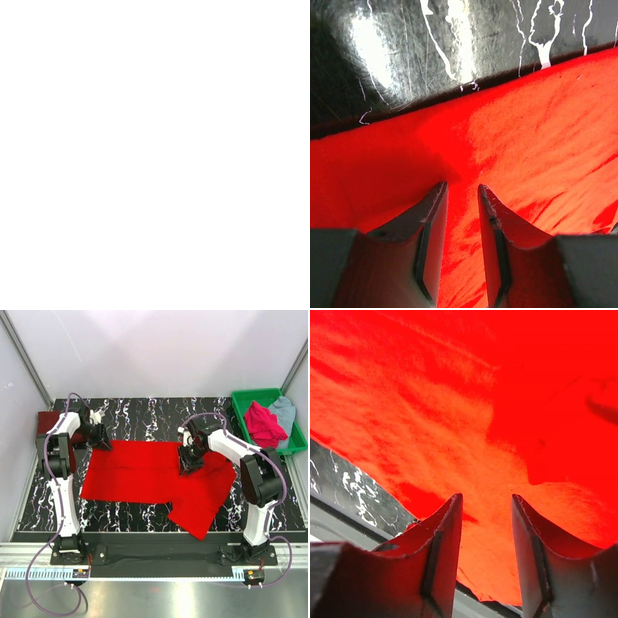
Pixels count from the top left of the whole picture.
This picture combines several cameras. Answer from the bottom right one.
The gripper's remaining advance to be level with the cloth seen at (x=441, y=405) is 6.3 cm.
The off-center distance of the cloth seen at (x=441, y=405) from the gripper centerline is 3.1 cm to the left.
